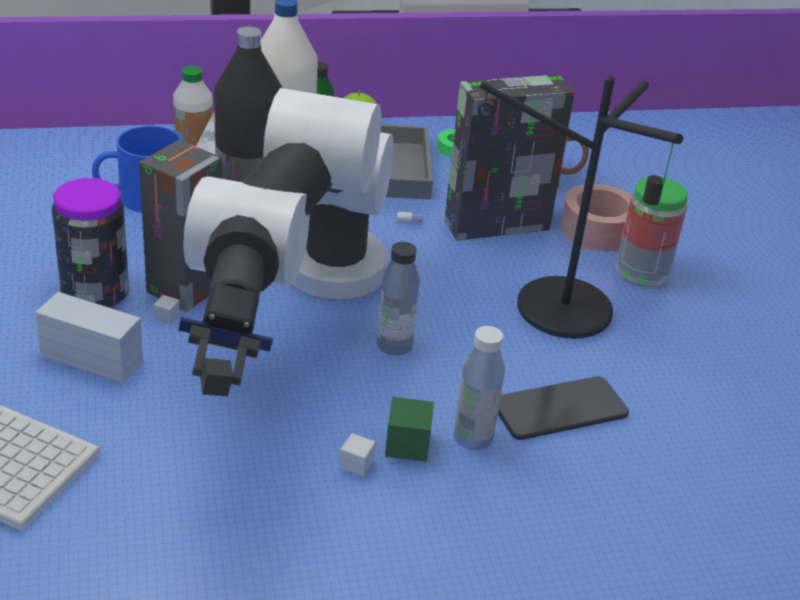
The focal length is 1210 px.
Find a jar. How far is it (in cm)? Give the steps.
Pixel: (652, 235)
Opposite edges: (625, 224), (679, 238)
Size in the image = sqrt((679 - 625)**2 + (238 - 224)**2) = 56 px
Real size ~ 7.3 cm
Depth = focal length * real size / size in the image = 1210 * 7.3 / 56 = 157.7 cm
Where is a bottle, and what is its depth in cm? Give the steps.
Pixel: (480, 391)
Opposite edges: (460, 384), (501, 391)
Size in the image = sqrt((501 - 460)**2 + (391 - 384)**2) = 42 px
Real size ~ 4.6 cm
Depth = focal length * real size / size in the image = 1210 * 4.6 / 42 = 132.5 cm
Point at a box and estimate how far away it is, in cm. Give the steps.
Pixel: (167, 219)
Opposite edges: (180, 140), (180, 308)
Size in the image = 308 - 140 = 168 px
Real size ~ 21.3 cm
Depth = focal length * real size / size in the image = 1210 * 21.3 / 168 = 153.4 cm
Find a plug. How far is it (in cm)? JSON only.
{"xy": [408, 217], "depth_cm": 173.7}
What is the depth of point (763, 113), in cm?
212.6
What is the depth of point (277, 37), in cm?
158.6
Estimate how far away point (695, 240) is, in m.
1.770
